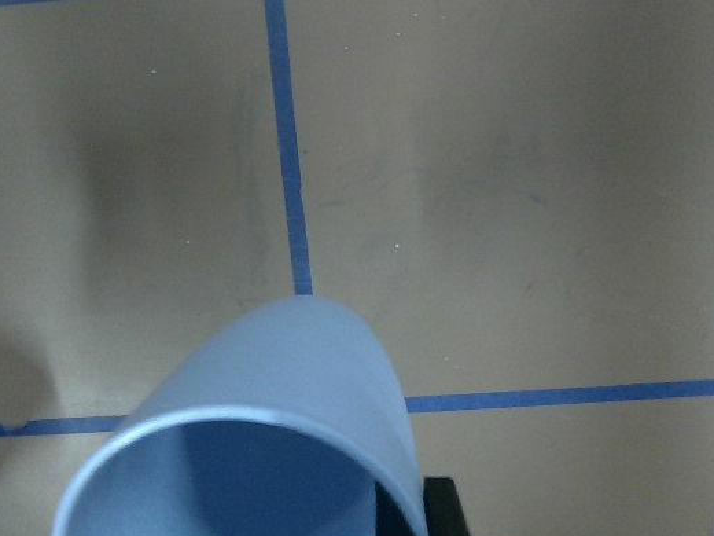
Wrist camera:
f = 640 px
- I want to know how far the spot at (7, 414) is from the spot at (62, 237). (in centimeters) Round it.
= 12
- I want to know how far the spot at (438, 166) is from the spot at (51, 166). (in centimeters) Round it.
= 21
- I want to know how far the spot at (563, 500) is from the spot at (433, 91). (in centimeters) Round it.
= 25
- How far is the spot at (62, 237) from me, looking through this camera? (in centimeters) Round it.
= 36
